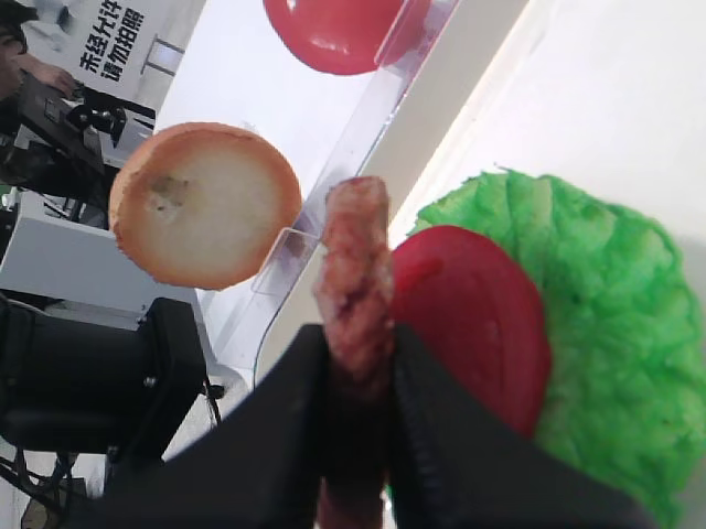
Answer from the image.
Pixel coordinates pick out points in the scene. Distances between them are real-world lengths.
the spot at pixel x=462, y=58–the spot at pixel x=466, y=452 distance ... 0.187 m
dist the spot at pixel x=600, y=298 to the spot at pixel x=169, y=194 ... 0.204 m
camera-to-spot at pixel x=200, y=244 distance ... 0.286 m
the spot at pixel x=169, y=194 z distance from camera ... 0.267 m
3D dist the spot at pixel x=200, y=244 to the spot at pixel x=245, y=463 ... 0.232 m
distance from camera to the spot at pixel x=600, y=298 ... 0.139 m
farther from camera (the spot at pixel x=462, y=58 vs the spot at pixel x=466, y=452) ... the spot at pixel x=462, y=58
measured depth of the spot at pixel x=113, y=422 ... 0.404 m
